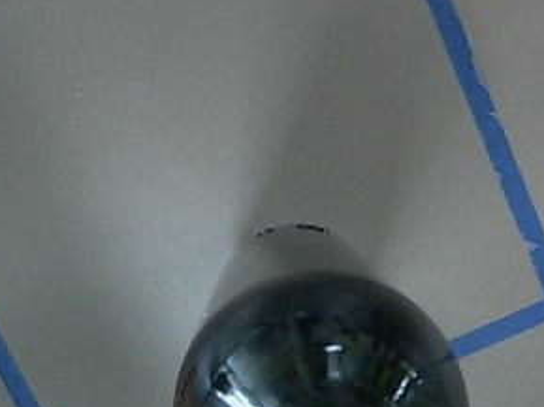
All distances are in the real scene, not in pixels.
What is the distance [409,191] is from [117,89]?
0.132 meters

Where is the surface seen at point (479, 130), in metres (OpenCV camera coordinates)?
(0.088, -0.031, 0.376)

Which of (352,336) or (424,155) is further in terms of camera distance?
(424,155)

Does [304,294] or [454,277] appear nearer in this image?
[304,294]

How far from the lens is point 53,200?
0.385 m

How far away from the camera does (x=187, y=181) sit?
382mm

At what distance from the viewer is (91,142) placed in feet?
1.250

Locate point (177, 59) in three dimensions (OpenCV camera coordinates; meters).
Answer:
(-0.040, -0.060, 0.375)

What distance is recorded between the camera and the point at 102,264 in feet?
1.274

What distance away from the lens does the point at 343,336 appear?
20.0 centimetres

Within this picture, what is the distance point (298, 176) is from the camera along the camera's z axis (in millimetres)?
380

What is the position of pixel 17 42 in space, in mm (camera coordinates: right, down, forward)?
(-107, -68, 376)

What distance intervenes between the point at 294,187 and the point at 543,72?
0.377ft

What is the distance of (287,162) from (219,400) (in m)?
0.192

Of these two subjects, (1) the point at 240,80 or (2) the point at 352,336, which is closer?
(2) the point at 352,336

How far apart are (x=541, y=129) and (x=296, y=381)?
0.223m

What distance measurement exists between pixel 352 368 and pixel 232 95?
20.3cm

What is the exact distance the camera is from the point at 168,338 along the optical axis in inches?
15.43

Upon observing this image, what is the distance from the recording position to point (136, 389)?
1.298 feet

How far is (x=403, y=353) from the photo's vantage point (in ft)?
0.659

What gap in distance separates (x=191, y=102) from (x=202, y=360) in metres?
0.188
